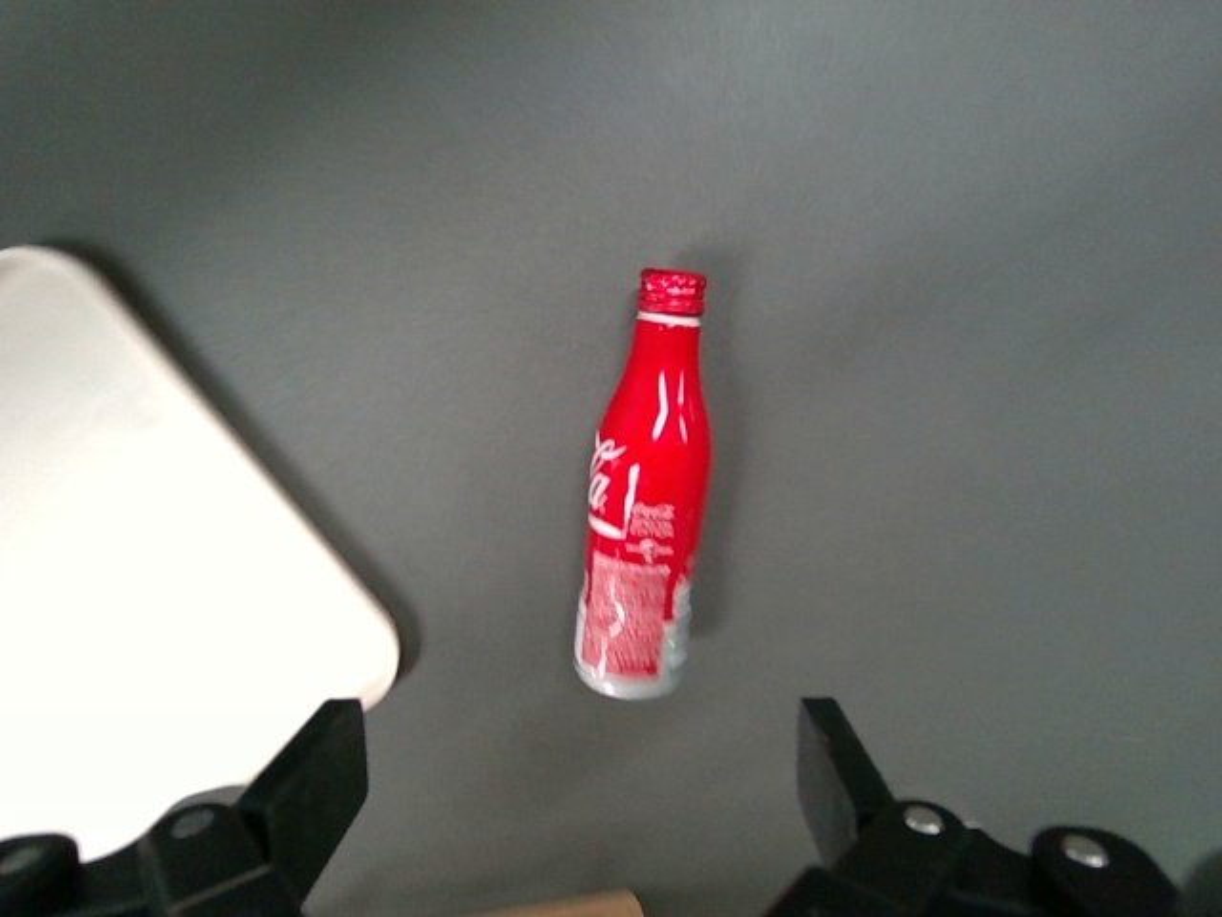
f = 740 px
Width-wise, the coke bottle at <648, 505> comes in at 5 cm.
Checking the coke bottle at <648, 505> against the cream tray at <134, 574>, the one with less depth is the coke bottle.
